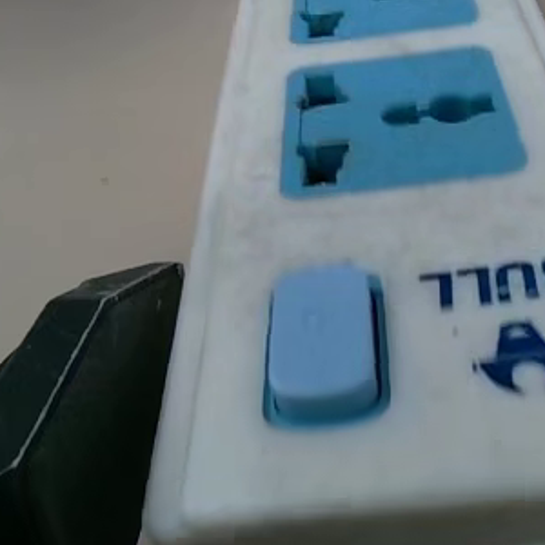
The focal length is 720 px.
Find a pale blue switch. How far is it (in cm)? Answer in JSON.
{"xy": [320, 349], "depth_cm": 7.0}
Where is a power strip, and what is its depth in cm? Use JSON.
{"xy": [442, 386], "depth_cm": 6.9}
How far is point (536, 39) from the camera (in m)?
0.12
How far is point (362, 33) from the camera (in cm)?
11.8
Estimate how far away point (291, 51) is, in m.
0.12
